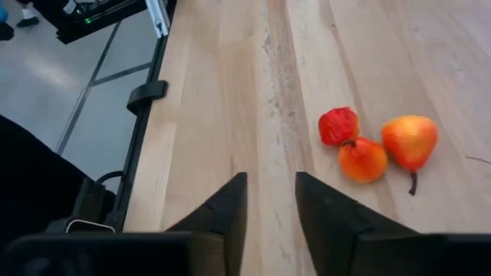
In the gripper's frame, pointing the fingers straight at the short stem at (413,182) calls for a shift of 0.100 meters right and 0.029 meters down.
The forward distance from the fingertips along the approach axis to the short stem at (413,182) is 0.047 meters.
